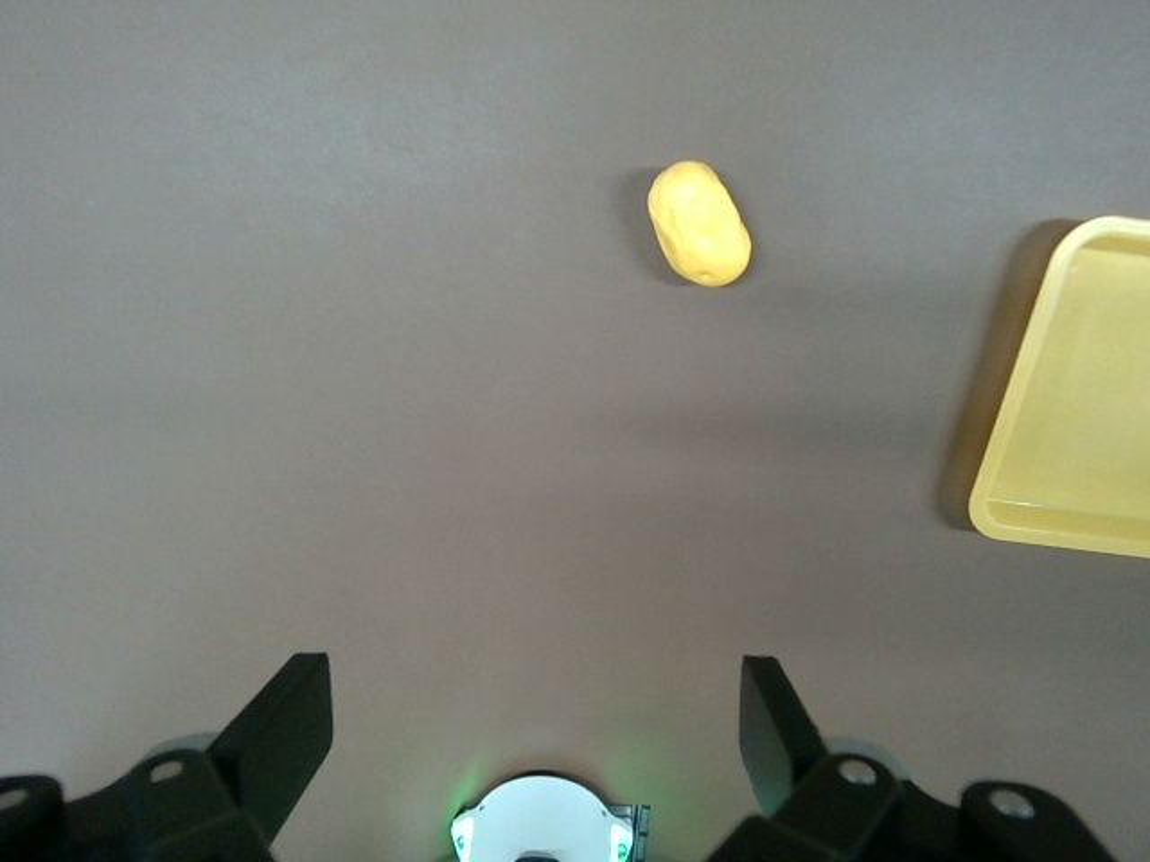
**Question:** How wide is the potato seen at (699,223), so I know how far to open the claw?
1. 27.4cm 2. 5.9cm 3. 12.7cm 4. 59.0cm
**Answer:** 2

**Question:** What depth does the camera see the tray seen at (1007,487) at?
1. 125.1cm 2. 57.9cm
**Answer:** 2

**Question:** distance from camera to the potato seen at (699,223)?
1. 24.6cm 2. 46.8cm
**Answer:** 2

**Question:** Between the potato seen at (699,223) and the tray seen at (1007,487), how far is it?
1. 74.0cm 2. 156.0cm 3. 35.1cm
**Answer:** 3

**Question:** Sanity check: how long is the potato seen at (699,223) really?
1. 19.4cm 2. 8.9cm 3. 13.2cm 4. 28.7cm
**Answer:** 2

